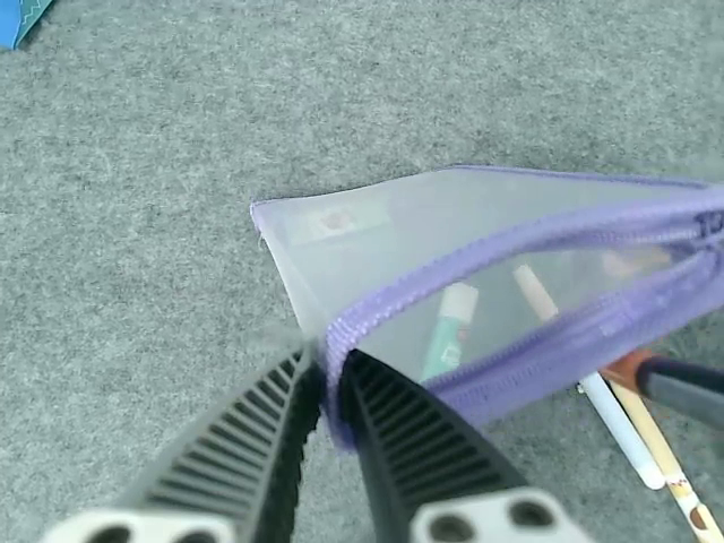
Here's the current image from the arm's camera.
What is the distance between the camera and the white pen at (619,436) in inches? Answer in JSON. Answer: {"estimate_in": 11.4}
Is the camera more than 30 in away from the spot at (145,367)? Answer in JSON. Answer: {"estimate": false}
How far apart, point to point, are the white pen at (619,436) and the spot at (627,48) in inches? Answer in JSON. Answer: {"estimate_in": 9.9}
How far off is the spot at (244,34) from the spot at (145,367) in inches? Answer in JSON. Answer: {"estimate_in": 8.7}
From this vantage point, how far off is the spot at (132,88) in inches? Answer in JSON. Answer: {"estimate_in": 13.0}
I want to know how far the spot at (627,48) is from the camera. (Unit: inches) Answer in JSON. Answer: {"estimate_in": 13.6}
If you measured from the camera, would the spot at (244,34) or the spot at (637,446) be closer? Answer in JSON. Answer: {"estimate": "spot at (637,446)"}
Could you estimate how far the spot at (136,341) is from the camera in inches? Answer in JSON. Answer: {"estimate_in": 11.8}
